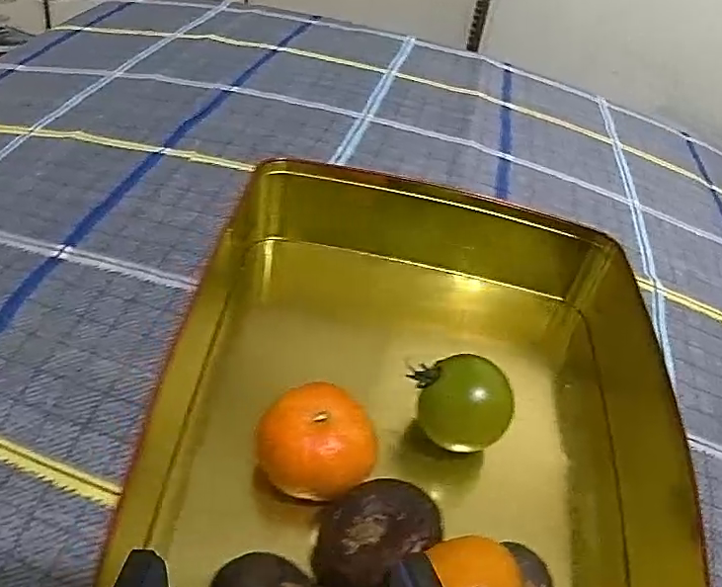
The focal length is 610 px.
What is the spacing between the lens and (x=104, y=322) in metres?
0.247

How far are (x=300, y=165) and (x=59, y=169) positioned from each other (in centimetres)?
16.5

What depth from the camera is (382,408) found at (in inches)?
9.32

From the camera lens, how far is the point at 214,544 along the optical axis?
7.14 inches

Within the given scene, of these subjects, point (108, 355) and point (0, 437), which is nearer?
point (0, 437)

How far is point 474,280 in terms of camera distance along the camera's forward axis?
1.004 feet

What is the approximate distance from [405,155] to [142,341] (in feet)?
0.743

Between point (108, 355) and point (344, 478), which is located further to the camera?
point (108, 355)

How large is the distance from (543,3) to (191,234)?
0.775 meters

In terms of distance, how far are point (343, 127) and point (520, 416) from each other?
24.8 cm

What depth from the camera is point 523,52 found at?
89.2 centimetres

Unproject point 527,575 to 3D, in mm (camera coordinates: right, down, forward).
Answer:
(54, 84, 169)

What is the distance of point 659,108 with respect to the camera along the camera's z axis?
0.878 m

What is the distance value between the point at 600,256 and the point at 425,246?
86mm

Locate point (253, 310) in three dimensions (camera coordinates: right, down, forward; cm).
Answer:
(-4.7, 0.7, 26.4)

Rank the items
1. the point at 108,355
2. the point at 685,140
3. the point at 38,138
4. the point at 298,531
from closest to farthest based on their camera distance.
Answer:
the point at 298,531 < the point at 108,355 < the point at 38,138 < the point at 685,140

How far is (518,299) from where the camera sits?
30.2cm

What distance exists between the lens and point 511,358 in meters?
0.272

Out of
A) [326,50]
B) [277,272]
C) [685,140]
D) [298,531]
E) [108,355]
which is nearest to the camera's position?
[298,531]

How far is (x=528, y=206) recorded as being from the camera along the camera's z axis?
38.2cm

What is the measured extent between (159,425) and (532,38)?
898 millimetres

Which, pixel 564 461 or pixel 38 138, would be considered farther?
pixel 38 138

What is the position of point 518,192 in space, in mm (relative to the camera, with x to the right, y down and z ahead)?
(105, -69, 393)
